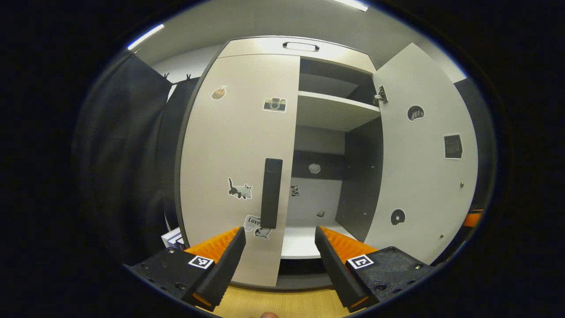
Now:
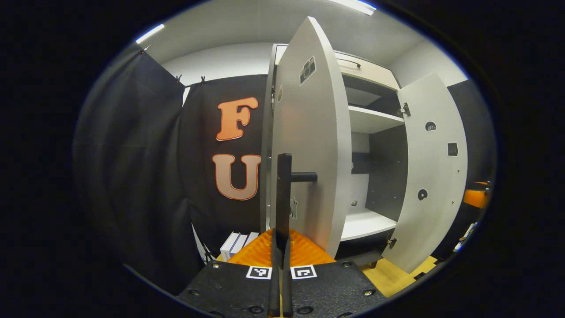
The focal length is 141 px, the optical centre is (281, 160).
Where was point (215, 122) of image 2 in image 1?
hidden
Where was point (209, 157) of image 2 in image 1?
hidden
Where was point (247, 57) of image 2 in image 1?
hidden
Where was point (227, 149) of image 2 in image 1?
hidden
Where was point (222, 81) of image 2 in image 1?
hidden
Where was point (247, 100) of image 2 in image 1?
hidden
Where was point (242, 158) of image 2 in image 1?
hidden
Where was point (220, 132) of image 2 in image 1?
hidden
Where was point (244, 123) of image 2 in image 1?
hidden
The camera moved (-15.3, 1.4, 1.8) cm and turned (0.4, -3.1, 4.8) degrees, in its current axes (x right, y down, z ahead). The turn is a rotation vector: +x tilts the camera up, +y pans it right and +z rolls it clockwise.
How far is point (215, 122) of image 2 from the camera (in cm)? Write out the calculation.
Same point in image 1: hidden, so can't triangulate
Depth by eye ≈ 68.6 cm
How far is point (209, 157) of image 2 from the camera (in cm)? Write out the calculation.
Same point in image 1: hidden, so can't triangulate
Depth by eye ≈ 67.7 cm
